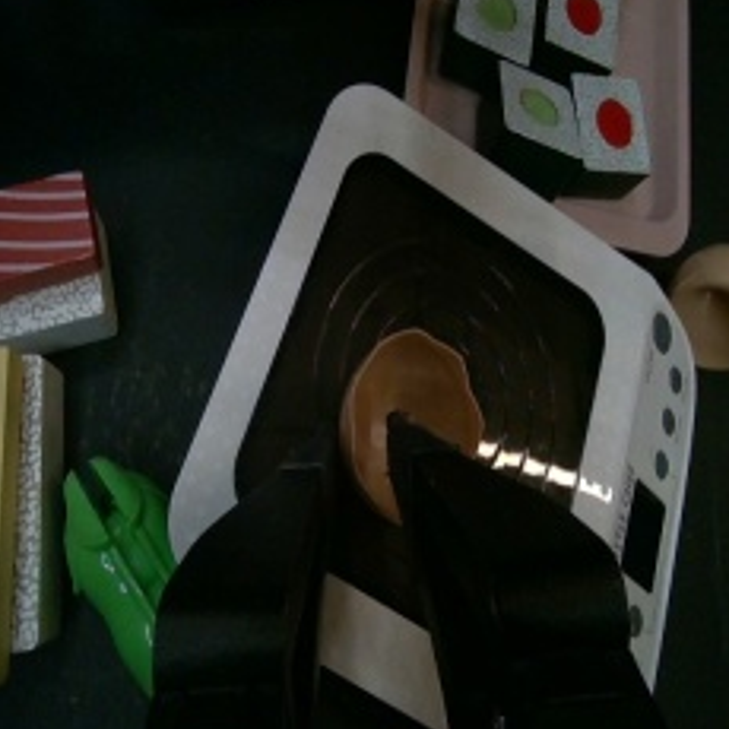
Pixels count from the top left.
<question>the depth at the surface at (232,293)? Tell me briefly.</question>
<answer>Somewhere near 192 mm.</answer>
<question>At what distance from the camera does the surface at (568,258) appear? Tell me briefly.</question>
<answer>About 188 mm from the camera.</answer>
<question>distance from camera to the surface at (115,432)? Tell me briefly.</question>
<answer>Maybe 174 mm.</answer>
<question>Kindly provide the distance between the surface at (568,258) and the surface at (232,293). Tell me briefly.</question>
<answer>Straight line: 128 mm.</answer>
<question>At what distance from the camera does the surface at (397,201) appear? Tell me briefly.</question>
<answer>Looks like 176 mm.</answer>
